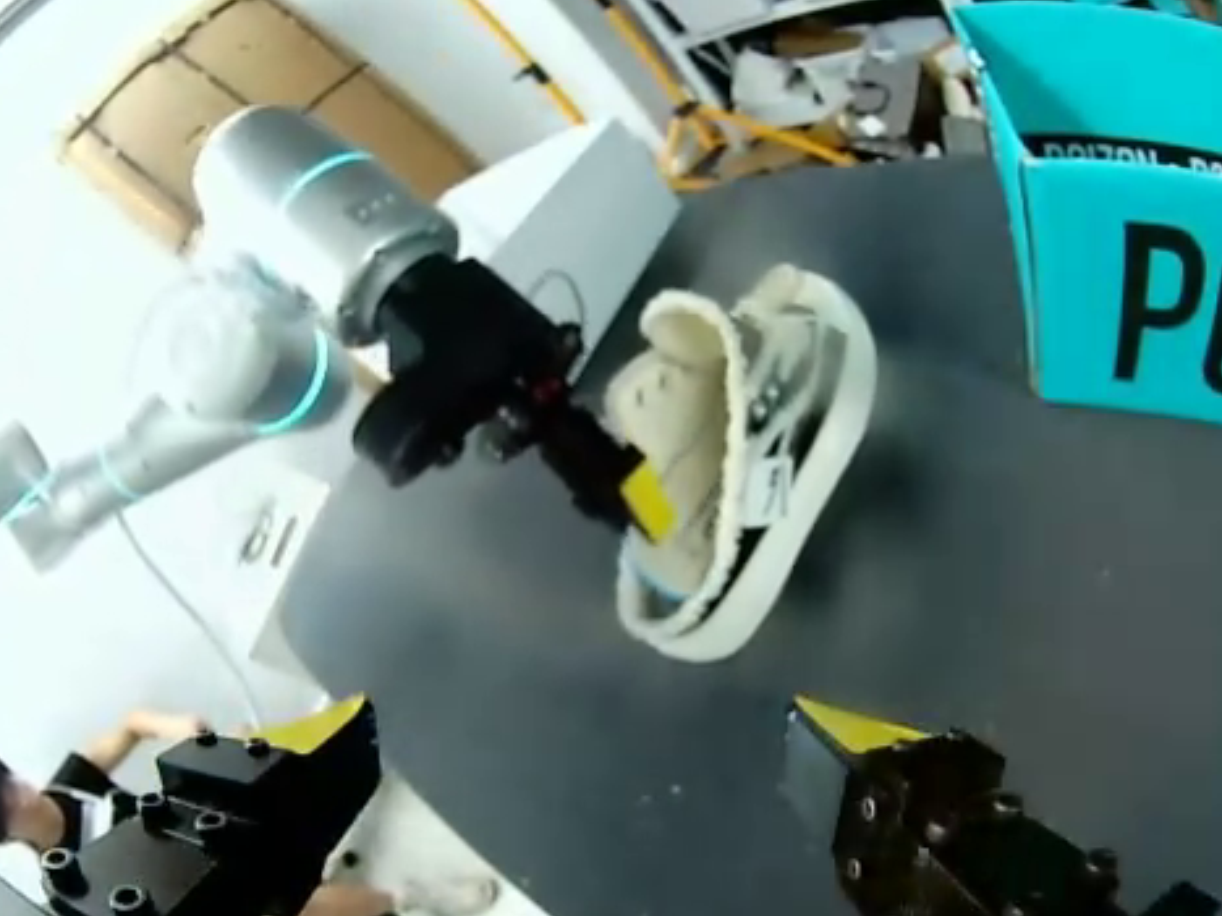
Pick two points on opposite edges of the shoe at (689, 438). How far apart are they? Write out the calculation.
Actual size ~ 13.0 cm
Endpoints: (609, 398), (822, 505)
Apparent size = sqrt((822 - 609)**2 + (505 - 398)**2) = 238 px
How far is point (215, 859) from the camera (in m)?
0.051
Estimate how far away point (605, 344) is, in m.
0.517
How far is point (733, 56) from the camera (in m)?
1.790
